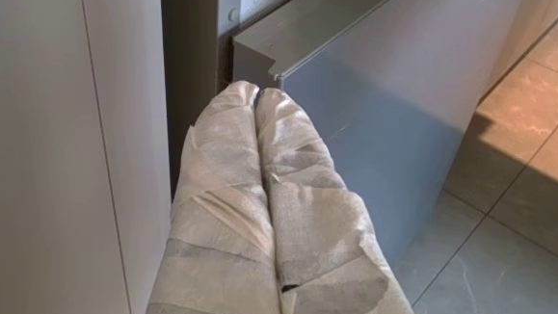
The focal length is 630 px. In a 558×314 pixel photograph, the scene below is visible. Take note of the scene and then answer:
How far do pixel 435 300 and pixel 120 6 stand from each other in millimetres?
1027

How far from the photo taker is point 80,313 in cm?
51.5

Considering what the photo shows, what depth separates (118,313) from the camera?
0.576 meters

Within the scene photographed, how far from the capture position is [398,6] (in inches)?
21.69

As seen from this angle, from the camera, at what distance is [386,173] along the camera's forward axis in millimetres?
821

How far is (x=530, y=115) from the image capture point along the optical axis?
63.51 inches

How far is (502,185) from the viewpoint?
1458 millimetres

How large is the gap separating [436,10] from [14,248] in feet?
1.498

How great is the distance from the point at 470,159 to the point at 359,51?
103.0 cm

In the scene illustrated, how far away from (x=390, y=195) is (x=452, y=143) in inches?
9.02

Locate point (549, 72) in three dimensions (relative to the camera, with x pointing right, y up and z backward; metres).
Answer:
(0.699, 0.222, -1.731)

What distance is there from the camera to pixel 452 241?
4.401 ft

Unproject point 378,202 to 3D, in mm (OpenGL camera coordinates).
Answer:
(128, -61, -861)

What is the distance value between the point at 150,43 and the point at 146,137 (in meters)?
0.081

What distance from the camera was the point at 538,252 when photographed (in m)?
1.345

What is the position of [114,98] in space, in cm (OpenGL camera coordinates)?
(-11.2, 3.9, -41.2)

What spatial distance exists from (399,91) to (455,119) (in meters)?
0.344

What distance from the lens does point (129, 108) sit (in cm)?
43.1
